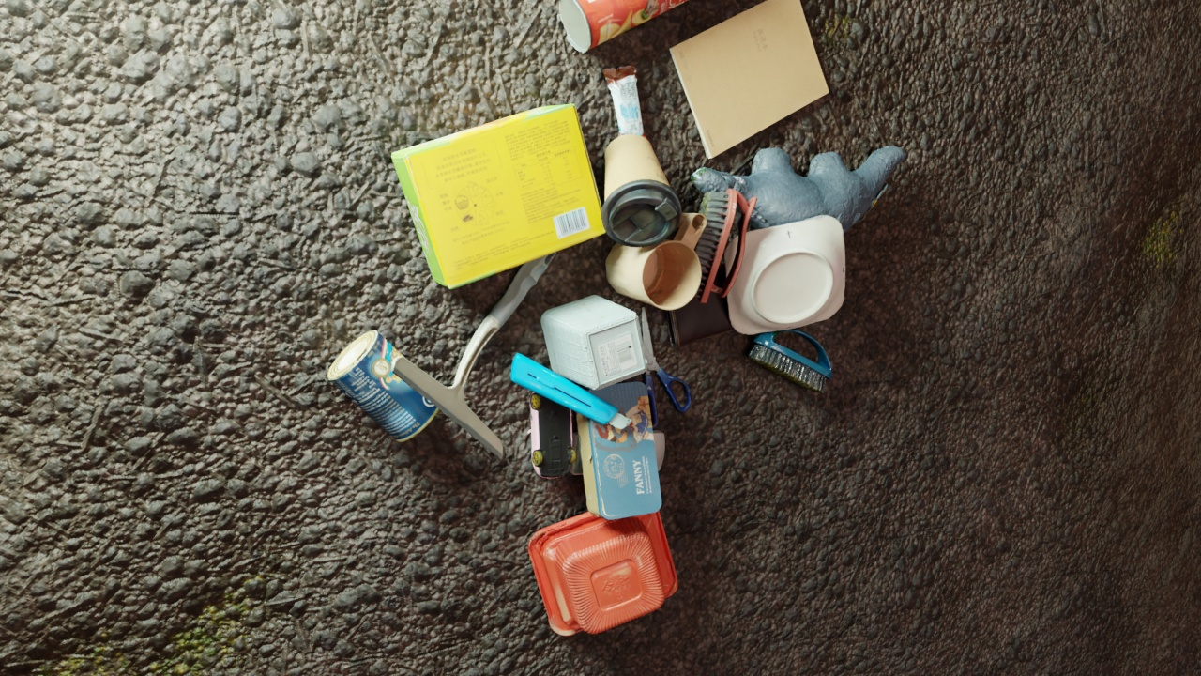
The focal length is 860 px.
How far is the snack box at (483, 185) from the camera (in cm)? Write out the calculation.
Edge pixels: (413, 224), (592, 168)
True size ≈ 21.5 cm
Size in pixels = √((592 - 413)² + (224 - 168)²) = 188 px
Distance = focal length · true size / size in pixels = 860 · 21.5 / 188 = 98.4 cm
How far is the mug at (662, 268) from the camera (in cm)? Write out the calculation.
Edge pixels: (605, 263), (700, 263)
True size ≈ 11.8 cm
Size in pixels = 700 - 605 = 95 px
Distance = focal length · true size / size in pixels = 860 · 11.8 / 95 = 106.8 cm
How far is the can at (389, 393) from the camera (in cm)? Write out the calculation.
Edge pixels: (344, 348), (429, 423)
True size ≈ 12.7 cm
Size in pixels = √((429 - 344)² + (423 - 348)²) = 113 px
Distance = focal length · true size / size in pixels = 860 · 12.7 / 113 = 96.7 cm
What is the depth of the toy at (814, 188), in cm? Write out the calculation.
Edge pixels: (690, 178), (890, 176)
True size ≈ 27.0 cm
Size in pixels = √((890 - 690)² + (178 - 176)²) = 200 px
Distance = focal length · true size / size in pixels = 860 · 27.0 / 200 = 116.1 cm
